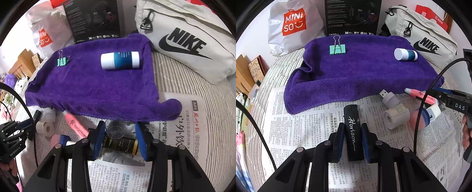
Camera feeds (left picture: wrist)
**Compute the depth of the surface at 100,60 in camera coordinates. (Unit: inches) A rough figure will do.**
Approximately 8 inches

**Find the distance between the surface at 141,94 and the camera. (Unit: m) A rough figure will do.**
Approximately 0.14 meters

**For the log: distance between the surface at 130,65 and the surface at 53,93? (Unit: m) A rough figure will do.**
Approximately 0.19 meters

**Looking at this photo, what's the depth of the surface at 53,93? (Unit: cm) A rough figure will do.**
Approximately 18 centimeters

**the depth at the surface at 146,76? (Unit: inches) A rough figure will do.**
Approximately 5 inches

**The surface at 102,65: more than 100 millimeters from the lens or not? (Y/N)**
Y

